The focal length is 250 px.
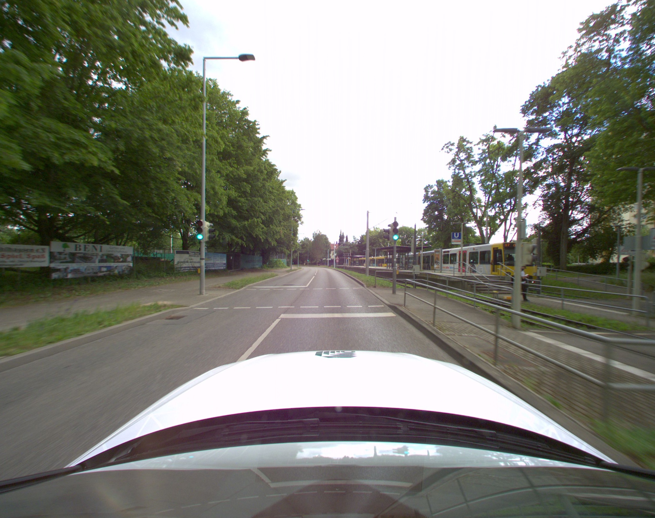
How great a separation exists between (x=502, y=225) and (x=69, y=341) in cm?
4189

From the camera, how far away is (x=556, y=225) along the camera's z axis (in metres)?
30.6

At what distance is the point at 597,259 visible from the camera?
2630 centimetres

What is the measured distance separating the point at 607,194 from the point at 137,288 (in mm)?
27644

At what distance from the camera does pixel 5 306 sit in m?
6.79

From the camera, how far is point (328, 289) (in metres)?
13.2

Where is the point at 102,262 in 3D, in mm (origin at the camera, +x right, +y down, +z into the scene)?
(-11185, 232, 11930)

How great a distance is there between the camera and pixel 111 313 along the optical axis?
20.9 ft

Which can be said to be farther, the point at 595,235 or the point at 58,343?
the point at 595,235

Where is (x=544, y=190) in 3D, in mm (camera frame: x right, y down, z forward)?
(22586, -7000, 26097)

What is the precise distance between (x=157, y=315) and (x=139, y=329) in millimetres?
1010

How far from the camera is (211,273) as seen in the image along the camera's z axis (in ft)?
74.0

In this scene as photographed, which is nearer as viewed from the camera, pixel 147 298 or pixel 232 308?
pixel 232 308

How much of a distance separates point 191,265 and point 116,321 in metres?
15.2

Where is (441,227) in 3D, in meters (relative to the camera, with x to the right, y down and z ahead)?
(17.78, -4.88, 39.96)

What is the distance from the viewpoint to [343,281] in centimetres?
1769

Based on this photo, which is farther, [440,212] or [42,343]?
[440,212]

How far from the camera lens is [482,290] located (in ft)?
48.2

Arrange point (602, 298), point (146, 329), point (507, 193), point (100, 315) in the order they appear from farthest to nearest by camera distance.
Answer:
point (507, 193)
point (602, 298)
point (100, 315)
point (146, 329)

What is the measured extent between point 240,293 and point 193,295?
2077 millimetres

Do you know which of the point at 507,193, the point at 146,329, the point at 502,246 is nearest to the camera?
the point at 146,329

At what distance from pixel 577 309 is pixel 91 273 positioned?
837 inches

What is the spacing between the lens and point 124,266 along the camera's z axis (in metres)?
13.3
